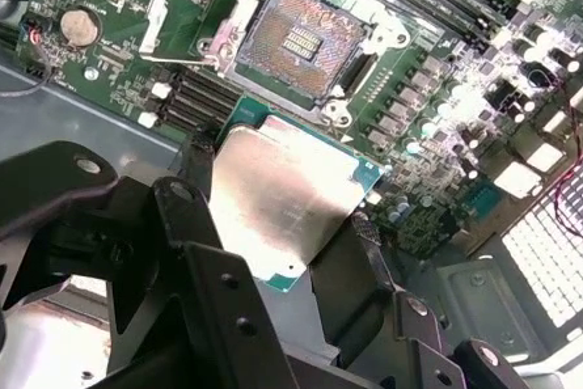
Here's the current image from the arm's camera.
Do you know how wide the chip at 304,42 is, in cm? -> 5.7 cm
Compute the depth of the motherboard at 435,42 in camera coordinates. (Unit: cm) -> 28.7 cm
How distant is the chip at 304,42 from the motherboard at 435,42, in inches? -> 2.9 in
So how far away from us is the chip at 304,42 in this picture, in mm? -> 288 mm
